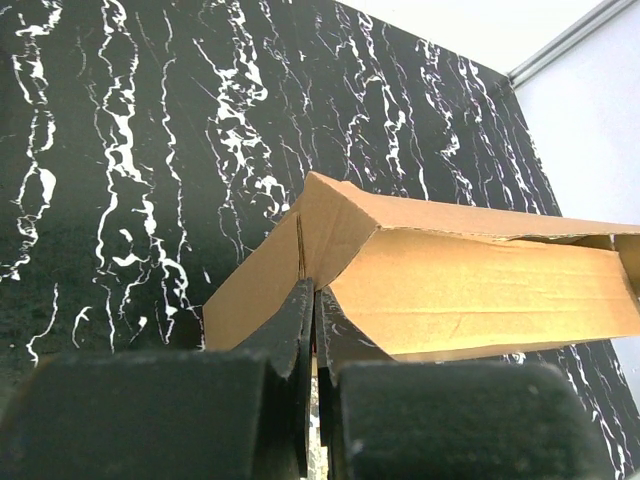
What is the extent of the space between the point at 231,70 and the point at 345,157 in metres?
0.155

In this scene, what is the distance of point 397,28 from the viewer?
2.045 feet

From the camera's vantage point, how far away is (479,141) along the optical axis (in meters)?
0.630

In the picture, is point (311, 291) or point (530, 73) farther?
point (530, 73)

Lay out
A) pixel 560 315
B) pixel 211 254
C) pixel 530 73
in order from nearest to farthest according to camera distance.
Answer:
pixel 560 315
pixel 211 254
pixel 530 73

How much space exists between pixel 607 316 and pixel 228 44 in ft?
1.398

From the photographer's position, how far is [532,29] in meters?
0.724

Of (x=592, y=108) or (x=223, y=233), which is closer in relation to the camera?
(x=223, y=233)

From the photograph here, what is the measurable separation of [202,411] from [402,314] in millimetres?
165

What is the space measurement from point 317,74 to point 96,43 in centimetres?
24.1

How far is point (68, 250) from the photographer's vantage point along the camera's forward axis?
0.896 feet

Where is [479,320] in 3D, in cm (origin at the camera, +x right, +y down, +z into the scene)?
(8.4, 4.1, 20.6)

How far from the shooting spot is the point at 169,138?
34.5cm

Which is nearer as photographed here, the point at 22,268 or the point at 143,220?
the point at 22,268

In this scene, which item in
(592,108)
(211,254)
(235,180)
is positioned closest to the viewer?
(211,254)

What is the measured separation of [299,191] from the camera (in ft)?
1.314

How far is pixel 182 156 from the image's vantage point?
345 mm

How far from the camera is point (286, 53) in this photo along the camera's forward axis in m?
0.463

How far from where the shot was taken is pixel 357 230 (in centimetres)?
12.6

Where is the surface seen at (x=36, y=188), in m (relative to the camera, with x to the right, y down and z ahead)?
(-0.204, -0.040, 0.276)

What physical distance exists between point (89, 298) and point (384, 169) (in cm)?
34.5

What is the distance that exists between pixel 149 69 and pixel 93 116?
0.077 metres

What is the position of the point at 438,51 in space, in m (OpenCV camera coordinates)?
(0.202, -0.332, 0.668)
